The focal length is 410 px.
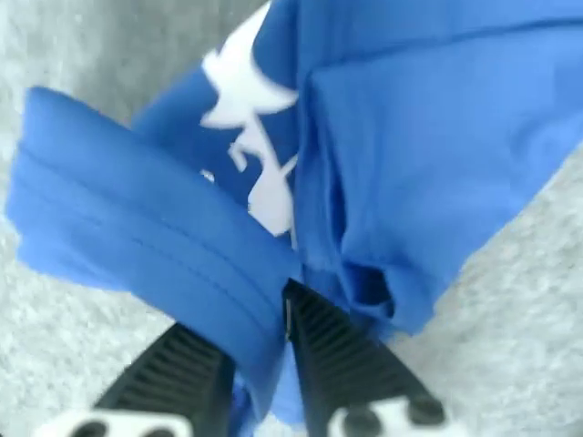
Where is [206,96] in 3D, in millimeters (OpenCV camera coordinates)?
(-28, -42, 139)

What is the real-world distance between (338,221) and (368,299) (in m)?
0.036

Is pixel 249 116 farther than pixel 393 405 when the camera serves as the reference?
Yes

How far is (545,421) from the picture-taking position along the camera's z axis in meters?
0.236

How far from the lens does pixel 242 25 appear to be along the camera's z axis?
0.457 feet

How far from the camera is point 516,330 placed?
8.11 inches

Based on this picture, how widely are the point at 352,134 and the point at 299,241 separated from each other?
0.046 m

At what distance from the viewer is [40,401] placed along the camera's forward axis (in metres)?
0.218

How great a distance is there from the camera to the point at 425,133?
0.481ft

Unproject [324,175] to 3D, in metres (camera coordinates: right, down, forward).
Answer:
(0.013, -0.016, 0.150)

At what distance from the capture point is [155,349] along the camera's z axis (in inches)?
3.77

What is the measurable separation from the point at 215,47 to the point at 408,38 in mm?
65

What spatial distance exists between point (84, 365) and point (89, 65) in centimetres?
14.6

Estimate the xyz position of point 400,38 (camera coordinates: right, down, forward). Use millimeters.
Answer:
(35, -58, 133)

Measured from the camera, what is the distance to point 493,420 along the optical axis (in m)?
0.233

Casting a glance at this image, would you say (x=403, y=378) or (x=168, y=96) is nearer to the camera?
(x=403, y=378)

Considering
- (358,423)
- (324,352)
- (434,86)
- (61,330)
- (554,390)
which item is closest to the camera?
(358,423)

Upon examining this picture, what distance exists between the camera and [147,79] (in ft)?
0.489

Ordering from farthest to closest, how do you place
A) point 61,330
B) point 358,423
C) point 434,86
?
1. point 61,330
2. point 434,86
3. point 358,423

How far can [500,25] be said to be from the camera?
0.132m

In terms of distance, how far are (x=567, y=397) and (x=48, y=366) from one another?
0.278 meters

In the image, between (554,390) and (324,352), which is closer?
(324,352)

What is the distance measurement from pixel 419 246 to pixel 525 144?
0.173 feet
